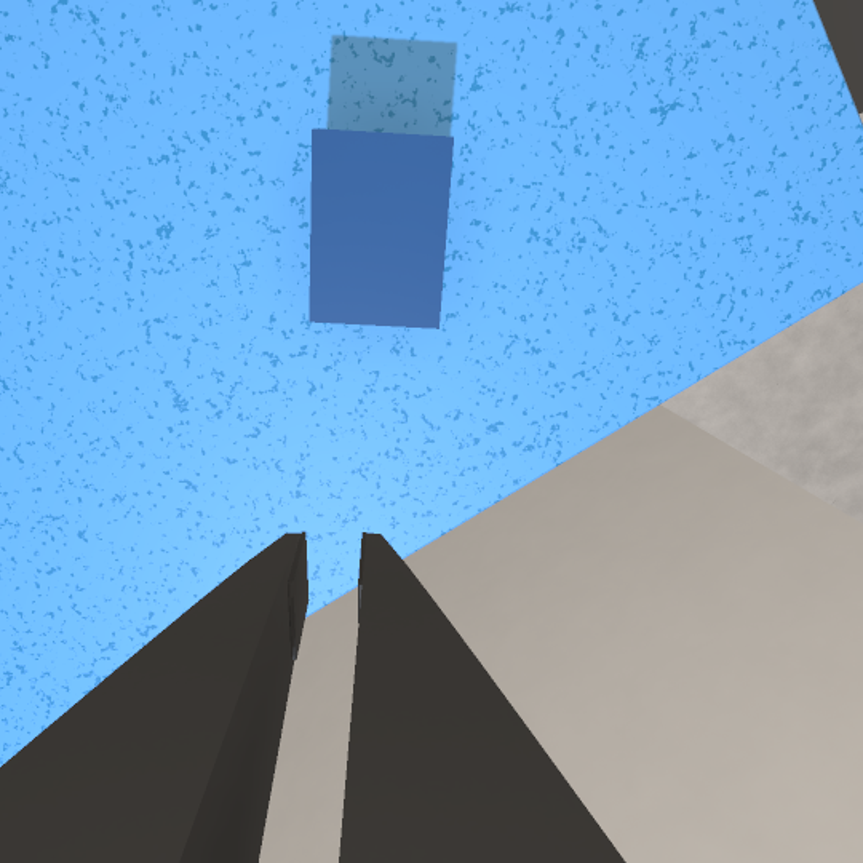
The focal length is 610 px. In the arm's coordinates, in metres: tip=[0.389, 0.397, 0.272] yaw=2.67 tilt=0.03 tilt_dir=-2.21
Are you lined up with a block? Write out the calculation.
Block: pixel (377, 227)
Spot straight below the gripper: (366, 353)
Gap right in the picture ≈ 0.007 m
Gap up in the picture ≈ 0.068 m
Picture right, in the arm's axes = (cos(yaw), sin(yaw)) = (cos(2.67), sin(2.67)) = (-0.891, 0.454)
Picture up, in the arm's axes = (-sin(yaw), cos(yaw)) = (-0.454, -0.891)
Move = gap right × picture right + gap up × picture up = 0.007 × (-0.891, 0.454) + 0.068 × (-0.454, -0.891) = (-0.037, -0.057) m
New position = tip + move = (0.389, 0.397) + (-0.037, -0.057) = (0.352, 0.340) m
Length of the move = √((-0.037)² + (-0.057)²) = 0.068 m
Lined up (within 0.02 m)? 0.068 ≥ 0.02, so no
